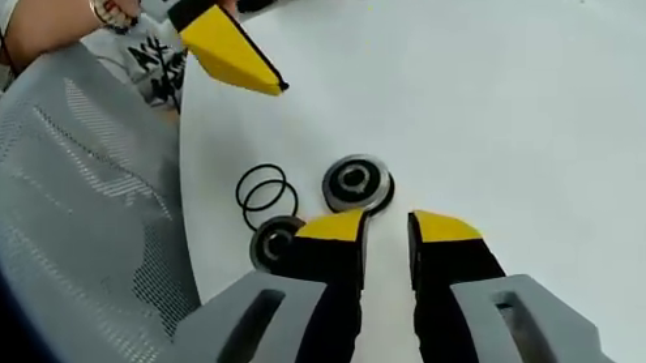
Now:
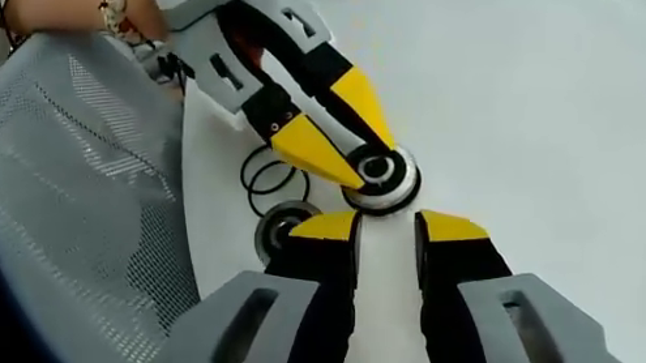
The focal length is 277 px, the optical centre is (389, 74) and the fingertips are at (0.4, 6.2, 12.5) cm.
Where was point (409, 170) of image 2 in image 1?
[383, 179]
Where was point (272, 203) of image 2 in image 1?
[264, 218]
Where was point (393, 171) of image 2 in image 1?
[369, 180]
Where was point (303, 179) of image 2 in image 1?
[292, 196]
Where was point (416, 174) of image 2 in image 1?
[390, 182]
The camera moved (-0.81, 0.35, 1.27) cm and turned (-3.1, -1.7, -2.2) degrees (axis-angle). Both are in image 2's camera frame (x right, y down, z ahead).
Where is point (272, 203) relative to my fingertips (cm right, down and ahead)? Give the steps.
In image 1: (264, 218)
Lens distortion: too large to triangulate
Depth by eye: about 14.5 cm
Right of the camera: about -7.2 cm
Down from the camera: about 7.8 cm
From the fingertips = (right, down, depth) - fingertips = (-7.2, 7.8, 14.5) - (0.4, 6.2, 12.5) = (-7.6, 1.6, 2.0) cm
If I closed now, would that point be between the fingertips? no
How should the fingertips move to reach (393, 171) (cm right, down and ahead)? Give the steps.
In image 1: (369, 180)
Lens distortion: too large to triangulate
Depth by eye: about 13.4 cm
Right of the camera: about 0.2 cm
Down from the camera: about 4.9 cm
From the fingertips = (right, down, depth) - fingertips = (0.2, 4.9, 13.4) - (0.4, 6.2, 12.5) = (-0.2, -1.3, 0.9) cm
If I closed now, would that point be between the fingertips? maybe
